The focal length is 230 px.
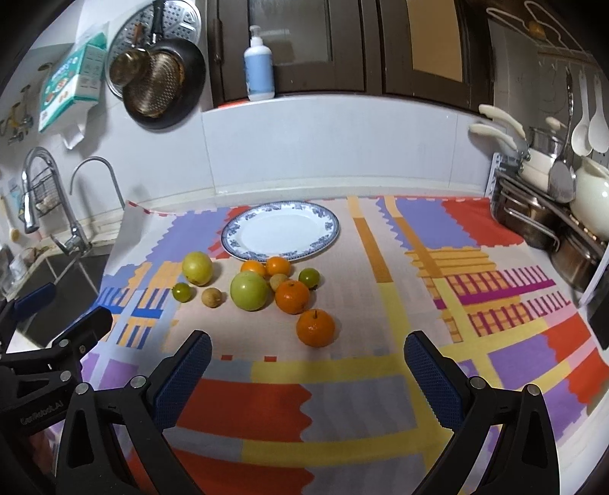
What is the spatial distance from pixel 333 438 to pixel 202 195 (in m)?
0.553

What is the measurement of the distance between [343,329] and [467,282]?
215mm

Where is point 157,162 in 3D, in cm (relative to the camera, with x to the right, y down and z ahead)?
(-37.2, -24.8, 45.6)

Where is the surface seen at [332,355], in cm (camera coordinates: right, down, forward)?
(2.6, 9.8, 23.2)

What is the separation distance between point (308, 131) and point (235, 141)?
0.526 feet

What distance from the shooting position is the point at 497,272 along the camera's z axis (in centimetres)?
30.9

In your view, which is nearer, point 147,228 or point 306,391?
point 306,391

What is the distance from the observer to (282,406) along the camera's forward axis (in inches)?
7.41

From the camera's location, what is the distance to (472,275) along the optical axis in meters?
0.311

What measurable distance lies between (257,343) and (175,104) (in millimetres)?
482

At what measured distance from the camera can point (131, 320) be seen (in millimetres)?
271

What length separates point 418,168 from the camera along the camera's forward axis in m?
0.485

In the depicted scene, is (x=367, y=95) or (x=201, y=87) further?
(x=367, y=95)

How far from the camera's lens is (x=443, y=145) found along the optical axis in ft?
1.452

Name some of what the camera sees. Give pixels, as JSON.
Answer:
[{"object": "jug", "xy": [592, 200]}]

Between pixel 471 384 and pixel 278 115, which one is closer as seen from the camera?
pixel 471 384

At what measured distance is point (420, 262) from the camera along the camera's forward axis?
34.5 centimetres

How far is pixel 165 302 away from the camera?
301 mm
